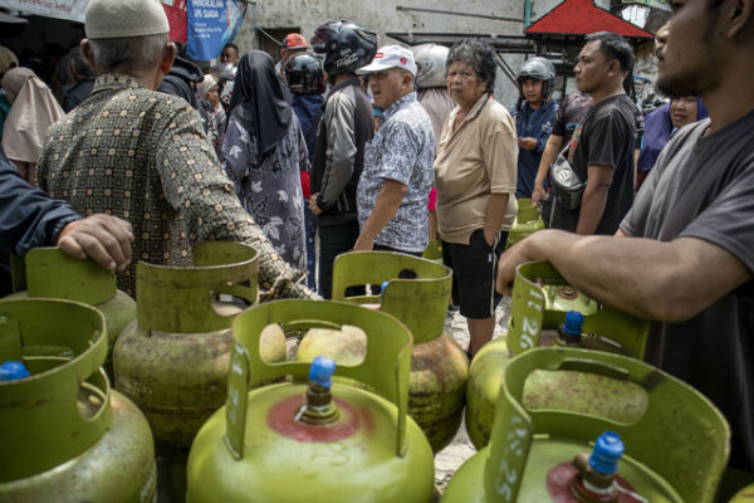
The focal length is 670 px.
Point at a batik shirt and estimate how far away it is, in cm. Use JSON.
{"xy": [153, 179], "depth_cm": 147.5}
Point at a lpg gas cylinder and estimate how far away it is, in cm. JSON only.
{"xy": [184, 337], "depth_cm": 115.0}
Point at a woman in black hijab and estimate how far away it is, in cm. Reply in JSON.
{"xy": [268, 156], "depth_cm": 262.0}
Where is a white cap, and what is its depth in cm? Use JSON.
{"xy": [391, 60], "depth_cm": 229.3}
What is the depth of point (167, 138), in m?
1.427
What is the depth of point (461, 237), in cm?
235.0
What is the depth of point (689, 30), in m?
1.133
